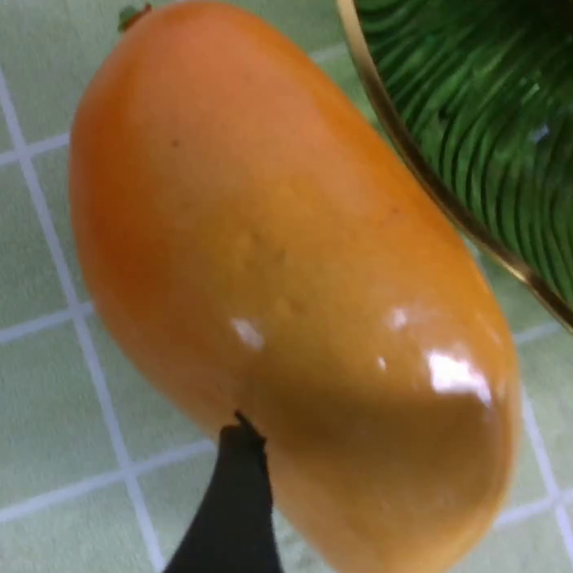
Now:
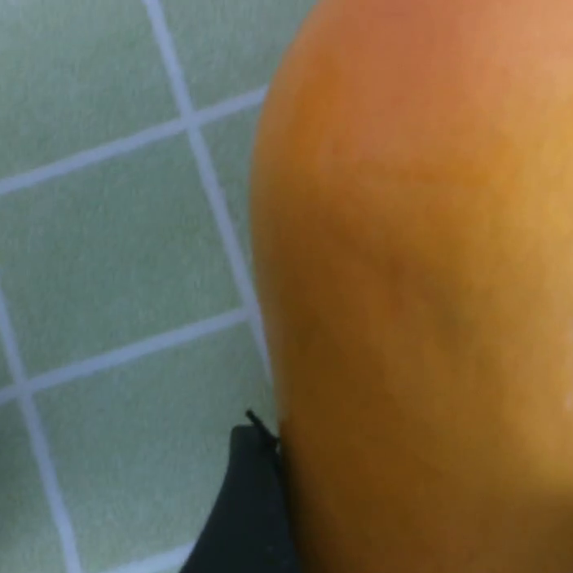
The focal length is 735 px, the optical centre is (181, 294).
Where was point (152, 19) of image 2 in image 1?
out of view
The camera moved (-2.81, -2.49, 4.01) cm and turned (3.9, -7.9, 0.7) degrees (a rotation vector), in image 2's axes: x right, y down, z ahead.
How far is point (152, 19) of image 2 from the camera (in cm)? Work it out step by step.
In image 1: out of view, so can't triangulate
Depth by eye ≈ 15.1 cm
